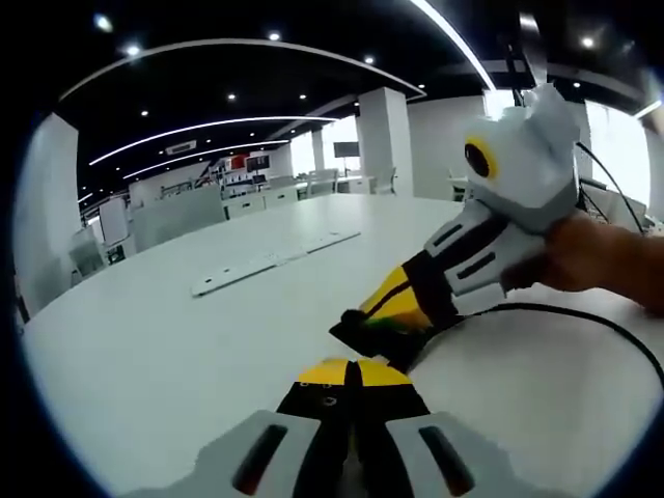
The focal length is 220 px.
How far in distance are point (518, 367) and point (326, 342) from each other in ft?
0.472

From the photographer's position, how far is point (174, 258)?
401 mm

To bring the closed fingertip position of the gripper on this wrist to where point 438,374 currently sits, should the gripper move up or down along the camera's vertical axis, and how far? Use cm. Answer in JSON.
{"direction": "down", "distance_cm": 2.4}

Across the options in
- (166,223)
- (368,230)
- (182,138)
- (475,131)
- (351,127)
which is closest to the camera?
(475,131)

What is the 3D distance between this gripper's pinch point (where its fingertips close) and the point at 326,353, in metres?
0.032

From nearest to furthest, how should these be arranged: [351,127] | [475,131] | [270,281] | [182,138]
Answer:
[475,131]
[270,281]
[182,138]
[351,127]

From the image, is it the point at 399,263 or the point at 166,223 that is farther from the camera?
the point at 166,223

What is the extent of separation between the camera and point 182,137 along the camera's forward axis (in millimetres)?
3764

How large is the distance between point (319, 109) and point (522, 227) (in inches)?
244.91

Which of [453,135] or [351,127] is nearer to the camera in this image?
[453,135]

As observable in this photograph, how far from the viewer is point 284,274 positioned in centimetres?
27.7

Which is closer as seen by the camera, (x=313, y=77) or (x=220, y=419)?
(x=220, y=419)

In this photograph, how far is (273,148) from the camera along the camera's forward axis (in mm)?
6048

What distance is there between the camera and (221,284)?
25.8cm

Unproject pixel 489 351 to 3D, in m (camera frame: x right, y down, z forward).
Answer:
(0.101, 0.068, 0.121)

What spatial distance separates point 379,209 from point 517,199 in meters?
0.535

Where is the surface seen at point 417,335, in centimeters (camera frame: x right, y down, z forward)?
(4.9, 5.5, 13.9)

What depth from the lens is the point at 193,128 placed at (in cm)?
328.1

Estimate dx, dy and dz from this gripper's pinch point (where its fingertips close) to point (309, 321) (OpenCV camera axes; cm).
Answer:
(-3.0, 0.7, 6.0)

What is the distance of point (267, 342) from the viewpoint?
15.9 centimetres

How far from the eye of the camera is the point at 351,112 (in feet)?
17.183

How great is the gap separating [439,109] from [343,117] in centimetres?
280.2

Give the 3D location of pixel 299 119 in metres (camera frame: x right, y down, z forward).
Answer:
(-1.311, -3.740, 5.108)

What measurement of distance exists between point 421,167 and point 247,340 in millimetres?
5539

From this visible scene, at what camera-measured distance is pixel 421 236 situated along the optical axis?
360 millimetres

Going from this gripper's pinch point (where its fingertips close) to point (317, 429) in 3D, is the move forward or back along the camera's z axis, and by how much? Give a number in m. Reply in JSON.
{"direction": "back", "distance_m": 0.073}
